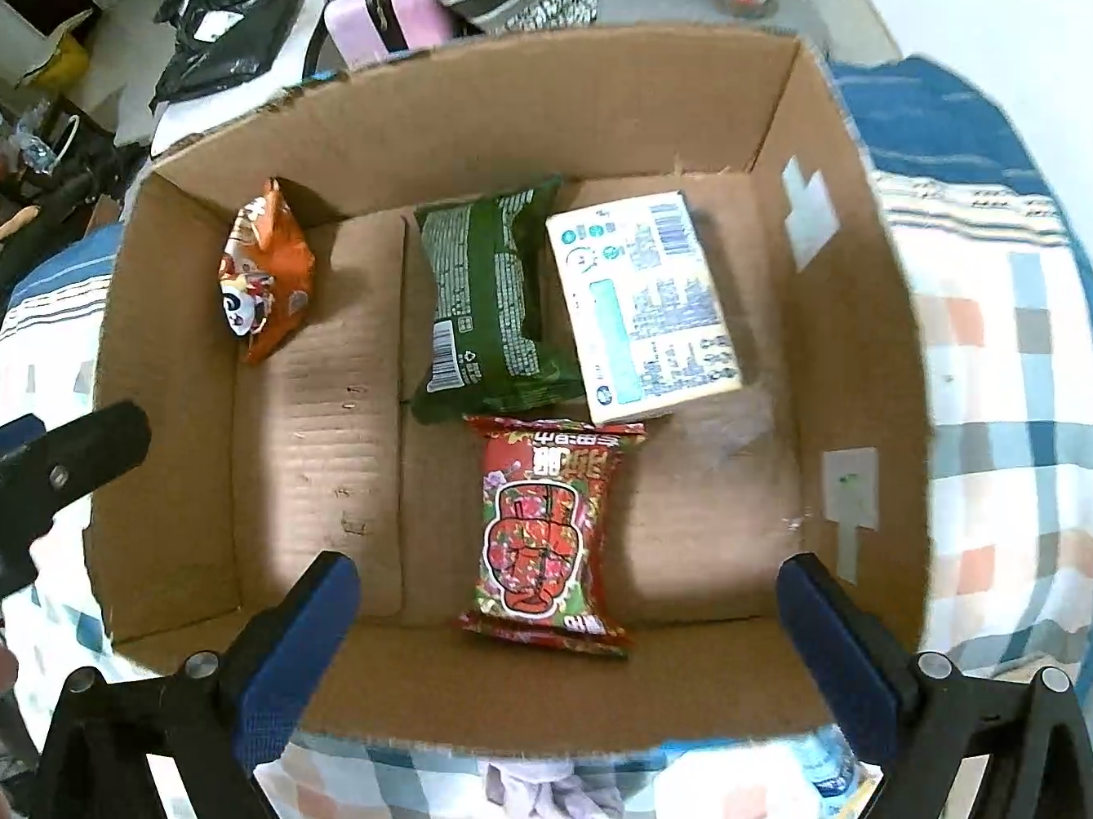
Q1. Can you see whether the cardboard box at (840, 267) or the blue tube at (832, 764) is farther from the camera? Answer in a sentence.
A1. The blue tube lies farther out.

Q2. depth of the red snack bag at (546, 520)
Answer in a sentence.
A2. The camera is 20.8 cm from the red snack bag at (546, 520).

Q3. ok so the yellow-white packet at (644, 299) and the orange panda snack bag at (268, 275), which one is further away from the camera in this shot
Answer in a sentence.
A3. The orange panda snack bag is the farther one.

